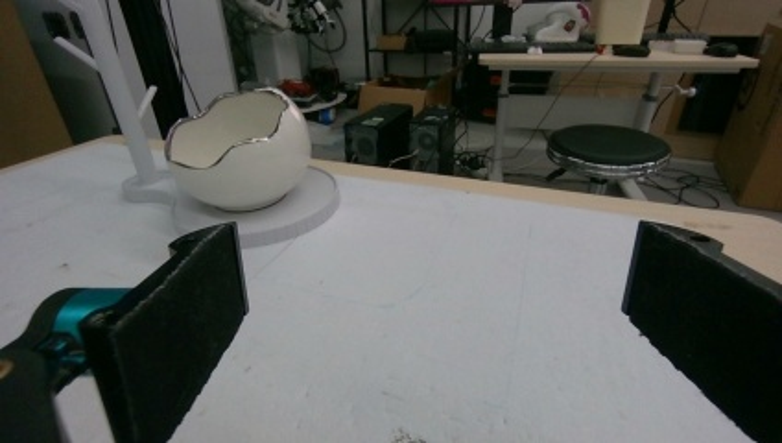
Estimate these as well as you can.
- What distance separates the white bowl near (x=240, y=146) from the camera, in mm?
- Looks like 332 mm.
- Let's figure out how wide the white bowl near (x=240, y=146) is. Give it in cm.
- Just about 12.6 cm.
